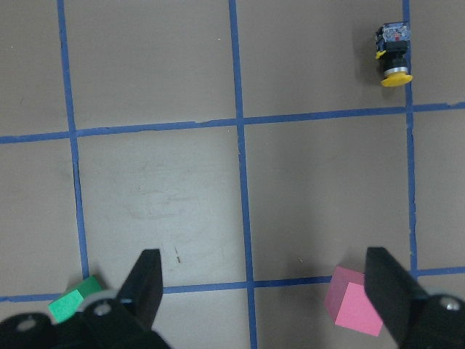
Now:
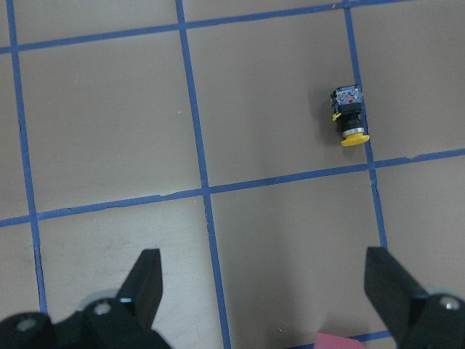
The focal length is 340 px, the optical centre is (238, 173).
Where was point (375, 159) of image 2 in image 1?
[414, 103]
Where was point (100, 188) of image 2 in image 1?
[137, 110]
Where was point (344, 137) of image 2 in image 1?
[386, 76]
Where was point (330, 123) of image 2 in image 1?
[373, 62]
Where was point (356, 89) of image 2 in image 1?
[404, 26]
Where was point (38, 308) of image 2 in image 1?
[75, 219]
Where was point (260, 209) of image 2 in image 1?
[292, 144]
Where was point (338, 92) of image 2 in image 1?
[385, 28]
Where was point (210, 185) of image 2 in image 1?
[245, 115]
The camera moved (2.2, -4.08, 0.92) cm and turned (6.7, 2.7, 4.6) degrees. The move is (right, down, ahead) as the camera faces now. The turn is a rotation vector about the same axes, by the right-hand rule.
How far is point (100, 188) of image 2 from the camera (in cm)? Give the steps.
Same point in image 1: (137, 110)
Lens distortion: small
With the camera's turn undone = (137, 110) rotated by (-6.7, -2.7, -4.6) degrees = (118, 159)
Disparity in y = 159 − 188 = -29 px
Pixels from centre = 159 − 173 = -14 px
Depth = (focal length × move down − pixels from centre × move ahead) / disparity = (340 × (-4.08) − (-14) × 0.92) / (-29) = (-1387.2 − (-12.88)) / (-29) = -1374.32 / (-29) = 47.4 cm
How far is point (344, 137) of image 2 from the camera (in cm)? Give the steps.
Same point in image 1: (386, 76)
Lens distortion: small
With the camera's turn undone = (386, 76) rotated by (-6.7, -2.7, -4.6) degrees = (357, 109)
Disparity in y = 109 − 137 = -28 px
Pixels from centre = 109 − 173 = -64 px
Depth = (focal length × move down − pixels from centre × move ahead) / disparity = (340 × (-4.08) − (-64) × 0.92) / (-28) = (-1387.2 − (-58.88)) / (-28) = -1328.32 / (-28) = 47.4 cm
